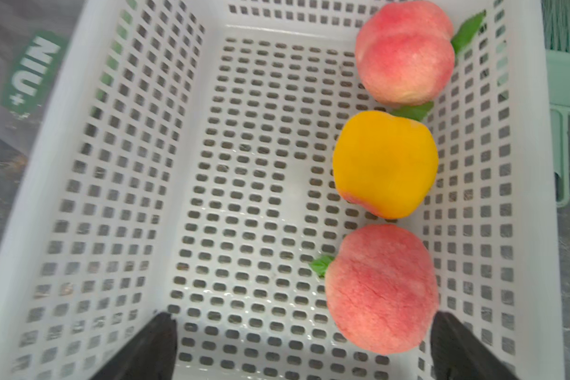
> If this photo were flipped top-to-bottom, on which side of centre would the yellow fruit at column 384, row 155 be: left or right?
Right
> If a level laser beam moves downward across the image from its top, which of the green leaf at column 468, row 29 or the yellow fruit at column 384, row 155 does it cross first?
The green leaf
